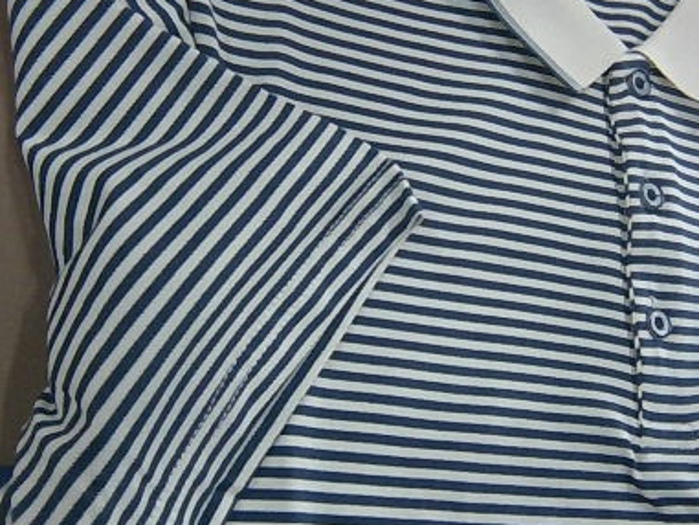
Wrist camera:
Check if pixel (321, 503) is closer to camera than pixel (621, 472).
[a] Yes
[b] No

[a] Yes

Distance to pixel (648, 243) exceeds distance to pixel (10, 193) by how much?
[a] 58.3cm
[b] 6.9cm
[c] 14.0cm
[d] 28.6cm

[b] 6.9cm

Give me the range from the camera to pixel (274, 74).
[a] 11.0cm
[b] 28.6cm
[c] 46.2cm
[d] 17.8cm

[b] 28.6cm

